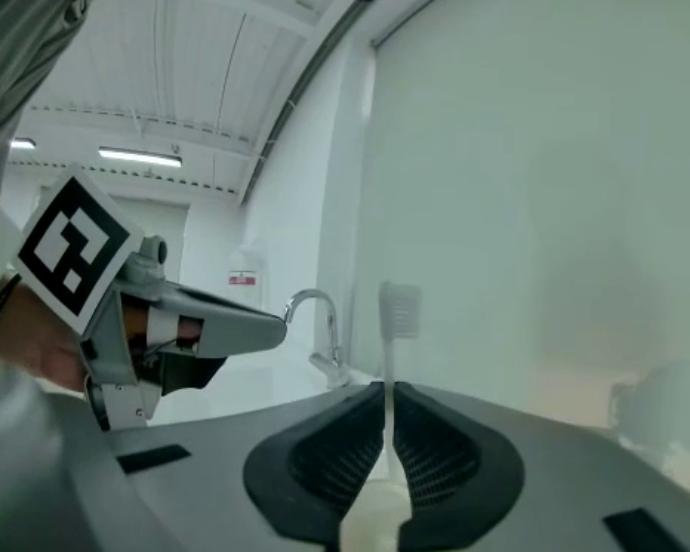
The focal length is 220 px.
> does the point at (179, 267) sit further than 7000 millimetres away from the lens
No.
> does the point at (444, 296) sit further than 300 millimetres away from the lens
Yes.
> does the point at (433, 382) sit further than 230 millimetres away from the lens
Yes.
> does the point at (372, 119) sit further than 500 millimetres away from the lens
Yes.
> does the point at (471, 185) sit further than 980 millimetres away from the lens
No.
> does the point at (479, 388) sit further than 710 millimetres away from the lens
No.
